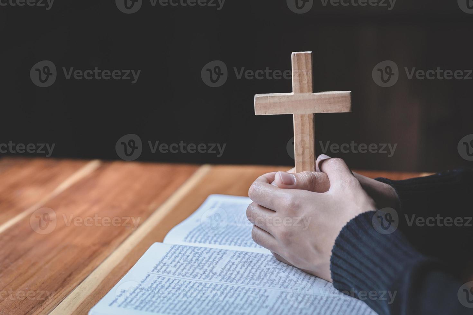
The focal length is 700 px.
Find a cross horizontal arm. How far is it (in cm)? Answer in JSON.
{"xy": [302, 103], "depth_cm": 61.4}
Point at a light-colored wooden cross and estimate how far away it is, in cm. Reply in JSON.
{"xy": [302, 108], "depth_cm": 61.5}
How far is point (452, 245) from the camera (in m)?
0.637
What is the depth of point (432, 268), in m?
0.531
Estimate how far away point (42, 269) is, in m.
0.639
